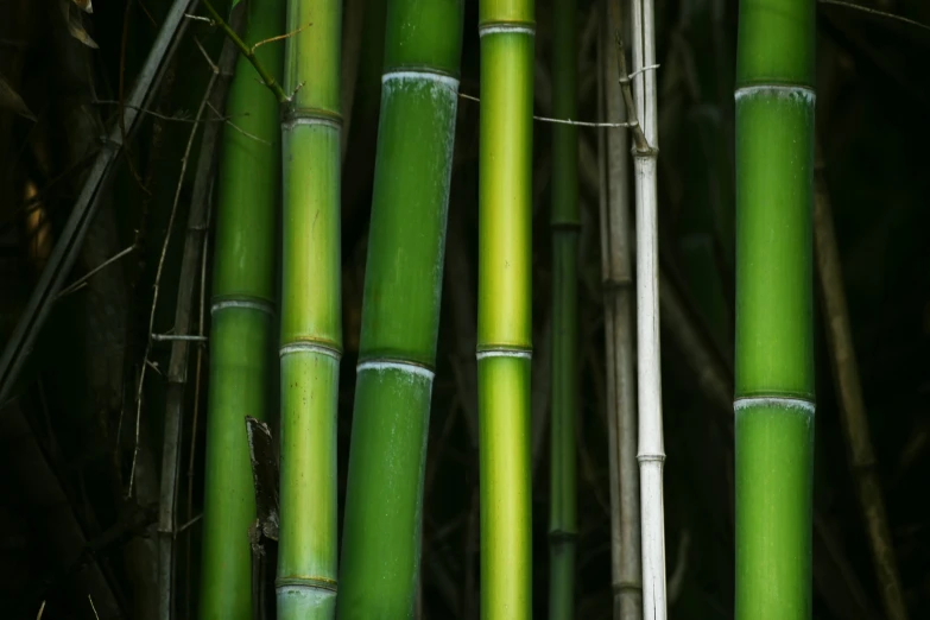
What's the span of the dried twig near [94, 271] along its longest direction? Tell me briefly.
0.09 m end to end.
